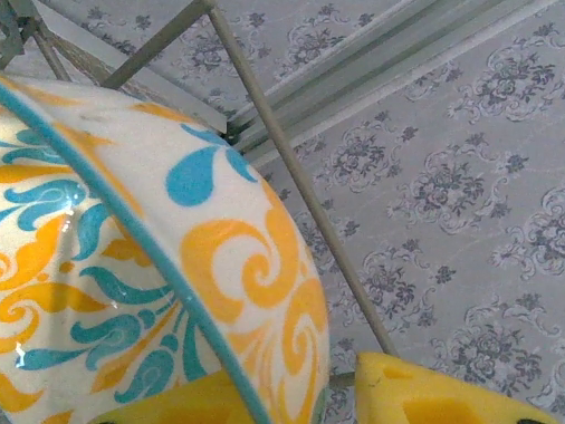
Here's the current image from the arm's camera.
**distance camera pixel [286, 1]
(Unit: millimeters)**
Looks like 327 mm.

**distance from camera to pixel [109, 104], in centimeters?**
Roughly 7 cm.

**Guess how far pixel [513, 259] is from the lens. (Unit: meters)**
Around 0.25 m.

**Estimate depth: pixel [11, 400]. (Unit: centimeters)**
The depth is 13 cm.

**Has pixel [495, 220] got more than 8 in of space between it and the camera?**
yep

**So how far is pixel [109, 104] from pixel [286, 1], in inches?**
12 in

